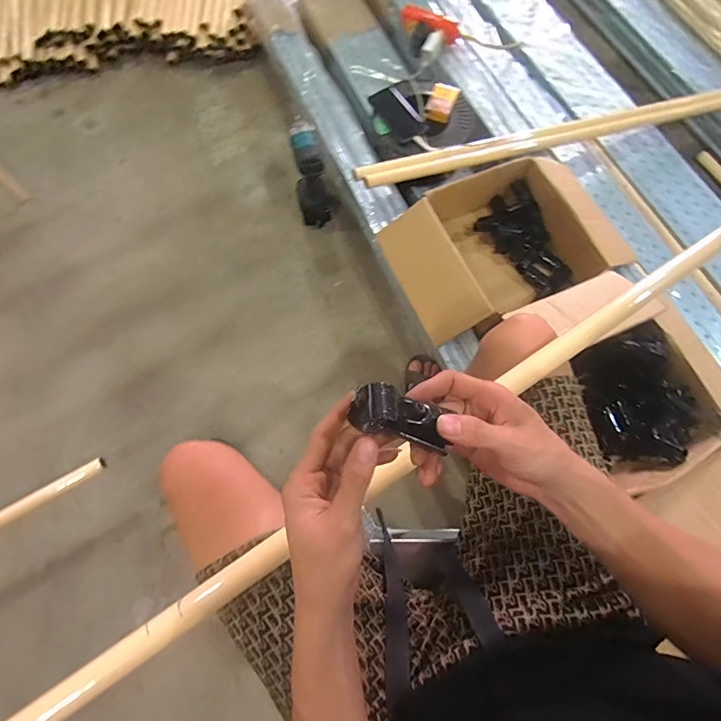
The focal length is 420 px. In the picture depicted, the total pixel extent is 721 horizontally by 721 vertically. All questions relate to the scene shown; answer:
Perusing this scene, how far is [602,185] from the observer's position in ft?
3.53

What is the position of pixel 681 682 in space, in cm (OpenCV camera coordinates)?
(22.4, 22.5, 29.1)

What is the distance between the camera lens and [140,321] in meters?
1.03

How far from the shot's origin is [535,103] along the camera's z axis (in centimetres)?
113.5

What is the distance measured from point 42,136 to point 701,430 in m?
1.75

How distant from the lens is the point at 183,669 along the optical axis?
32.29 inches

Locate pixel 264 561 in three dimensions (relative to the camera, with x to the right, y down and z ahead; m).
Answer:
(-0.096, 0.200, 0.415)

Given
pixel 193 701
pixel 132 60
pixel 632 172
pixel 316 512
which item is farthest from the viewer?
pixel 132 60

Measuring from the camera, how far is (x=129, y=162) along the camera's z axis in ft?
3.74

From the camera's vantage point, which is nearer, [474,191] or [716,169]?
[474,191]

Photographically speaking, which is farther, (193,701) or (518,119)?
(518,119)

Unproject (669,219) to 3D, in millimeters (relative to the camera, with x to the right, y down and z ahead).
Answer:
(770, -350, 1035)

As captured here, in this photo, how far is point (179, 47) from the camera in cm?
122.4

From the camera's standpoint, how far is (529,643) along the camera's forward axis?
1.244 ft

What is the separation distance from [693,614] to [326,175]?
1.05 m

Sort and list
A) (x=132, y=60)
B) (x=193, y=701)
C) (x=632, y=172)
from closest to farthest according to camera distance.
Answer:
(x=193, y=701), (x=632, y=172), (x=132, y=60)

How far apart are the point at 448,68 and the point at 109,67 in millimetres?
1020

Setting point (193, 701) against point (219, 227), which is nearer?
point (193, 701)

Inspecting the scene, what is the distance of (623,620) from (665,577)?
0.303 feet

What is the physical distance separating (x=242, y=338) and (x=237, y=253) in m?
0.24

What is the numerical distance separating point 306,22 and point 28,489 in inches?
57.35

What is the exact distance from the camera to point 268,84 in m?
1.26

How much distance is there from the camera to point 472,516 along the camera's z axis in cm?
48.6
